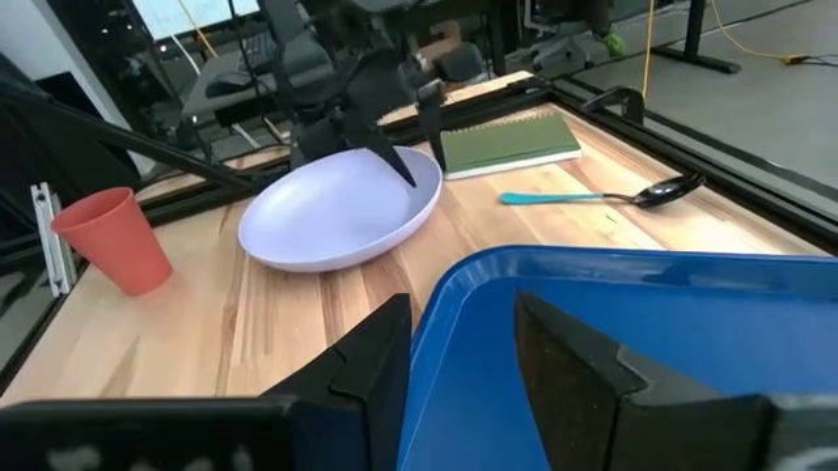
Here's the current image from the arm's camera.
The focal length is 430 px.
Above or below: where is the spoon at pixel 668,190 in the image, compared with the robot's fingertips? Above.
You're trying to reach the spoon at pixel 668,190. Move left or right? Right.
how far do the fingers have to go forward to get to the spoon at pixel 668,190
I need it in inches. Roughly 12.4 inches.
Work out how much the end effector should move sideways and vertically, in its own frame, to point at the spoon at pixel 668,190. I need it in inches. Right 9.0 inches, down 1.9 inches.
